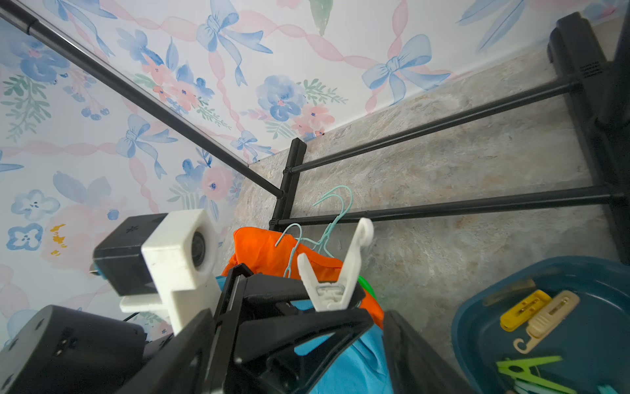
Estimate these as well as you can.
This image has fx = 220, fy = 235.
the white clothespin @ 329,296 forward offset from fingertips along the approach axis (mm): 31
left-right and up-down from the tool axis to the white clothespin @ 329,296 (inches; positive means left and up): -0.6, -0.8
